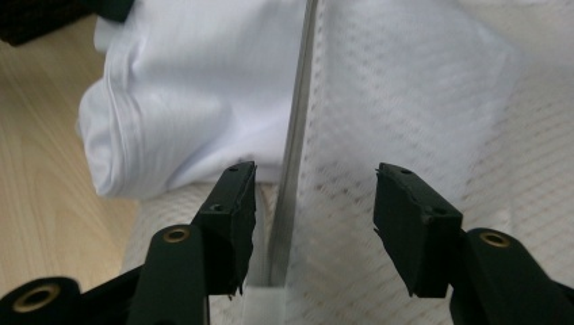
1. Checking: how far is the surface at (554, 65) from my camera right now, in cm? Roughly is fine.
21cm
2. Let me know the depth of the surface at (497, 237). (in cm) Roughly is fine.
7cm
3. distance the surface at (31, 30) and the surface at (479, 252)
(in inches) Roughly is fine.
16in
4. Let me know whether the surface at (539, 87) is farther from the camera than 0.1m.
yes
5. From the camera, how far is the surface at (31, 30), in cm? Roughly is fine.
29cm
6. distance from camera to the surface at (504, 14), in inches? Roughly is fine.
10in
